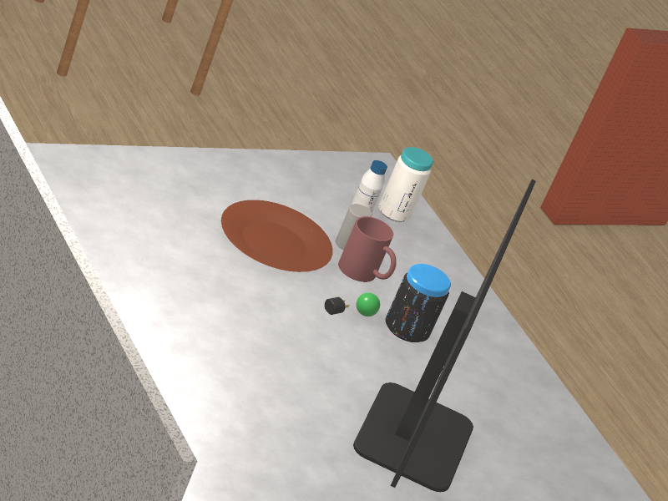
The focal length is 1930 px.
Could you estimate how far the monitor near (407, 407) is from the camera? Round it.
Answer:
around 3.2 m
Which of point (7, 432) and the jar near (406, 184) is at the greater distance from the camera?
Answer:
the jar near (406, 184)
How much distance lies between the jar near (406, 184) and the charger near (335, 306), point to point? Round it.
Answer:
around 0.4 m
